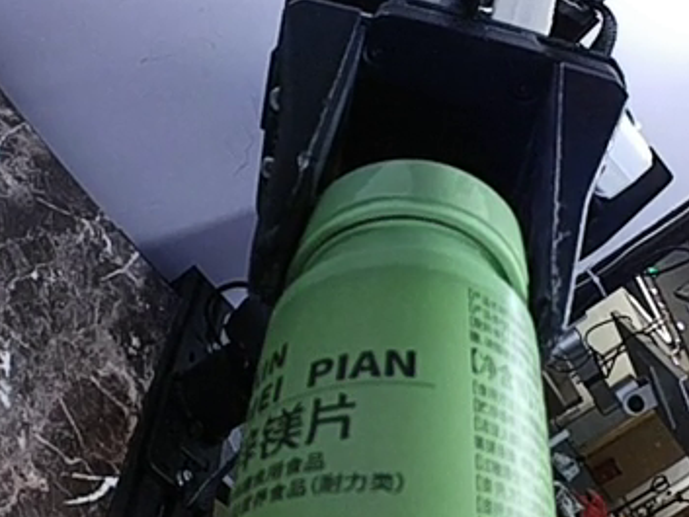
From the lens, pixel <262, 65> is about 25.4 inches away.
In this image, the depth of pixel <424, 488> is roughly 2.9 inches.
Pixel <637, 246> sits 28.7 inches from the camera.
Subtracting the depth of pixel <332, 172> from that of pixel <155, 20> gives 18.4 inches.
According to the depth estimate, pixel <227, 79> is 25.5 inches from the camera.
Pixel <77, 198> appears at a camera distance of 23.3 inches.
